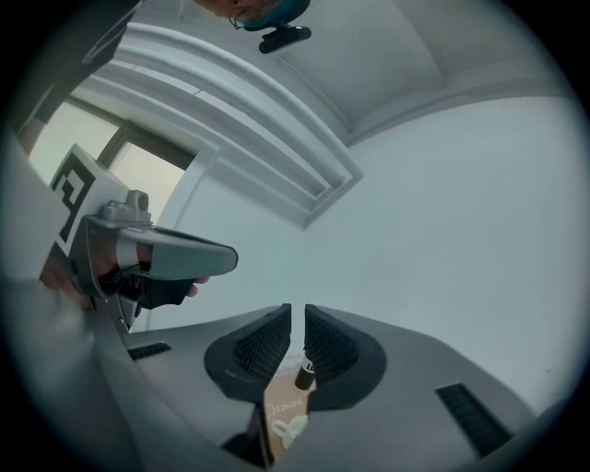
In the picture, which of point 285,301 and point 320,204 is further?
point 320,204

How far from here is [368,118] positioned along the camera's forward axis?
135.9 centimetres

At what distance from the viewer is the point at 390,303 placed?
48.5 centimetres

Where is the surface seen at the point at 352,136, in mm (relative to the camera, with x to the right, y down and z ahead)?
(713, -1234, 1466)

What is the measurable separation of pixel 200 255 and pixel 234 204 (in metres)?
0.94

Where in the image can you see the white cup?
(285, 428)

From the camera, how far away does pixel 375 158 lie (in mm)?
894

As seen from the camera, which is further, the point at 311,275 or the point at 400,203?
the point at 311,275

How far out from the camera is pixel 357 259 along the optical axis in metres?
0.72

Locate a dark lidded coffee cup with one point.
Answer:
[304,372]

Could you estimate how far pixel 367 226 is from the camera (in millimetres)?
749

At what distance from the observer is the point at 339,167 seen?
120.0cm

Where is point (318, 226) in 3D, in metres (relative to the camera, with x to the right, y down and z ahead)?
(0.186, -0.071, 1.126)

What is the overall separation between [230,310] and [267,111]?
138.9 cm

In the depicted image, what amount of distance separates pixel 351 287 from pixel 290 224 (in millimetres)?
727

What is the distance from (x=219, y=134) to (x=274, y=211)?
2.449ft

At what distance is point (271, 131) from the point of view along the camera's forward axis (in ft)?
2.67

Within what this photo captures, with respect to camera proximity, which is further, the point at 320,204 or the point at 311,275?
the point at 320,204

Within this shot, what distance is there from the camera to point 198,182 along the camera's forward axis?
2.600 ft
